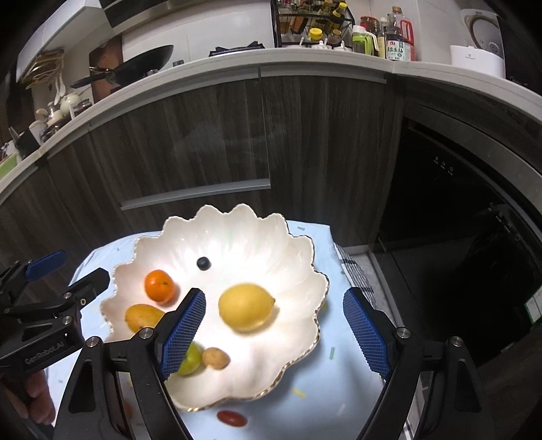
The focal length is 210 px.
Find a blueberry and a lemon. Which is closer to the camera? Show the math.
Blueberry: pixel (203, 263), depth ≈ 30.2 cm
Lemon: pixel (246, 306), depth ≈ 20.4 cm
Compare the depths: 20.4 < 30.2
Closer: lemon
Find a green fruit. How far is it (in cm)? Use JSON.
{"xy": [190, 360], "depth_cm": 17.5}
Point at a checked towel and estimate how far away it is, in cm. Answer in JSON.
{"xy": [356, 274], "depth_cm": 29.0}
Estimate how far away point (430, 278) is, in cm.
44.1
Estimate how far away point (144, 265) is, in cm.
27.2
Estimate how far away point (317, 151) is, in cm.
56.9
